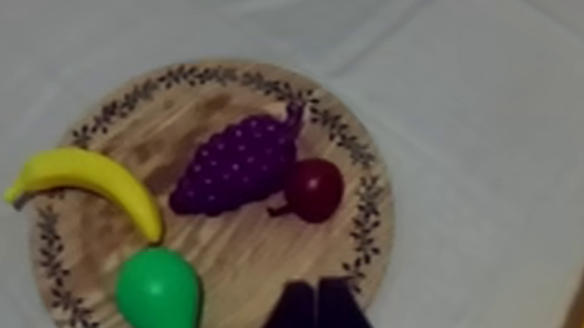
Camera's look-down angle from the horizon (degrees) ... 62
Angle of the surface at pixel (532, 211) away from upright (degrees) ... 90
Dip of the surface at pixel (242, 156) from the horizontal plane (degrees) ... 8
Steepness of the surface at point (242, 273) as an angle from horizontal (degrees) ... 2
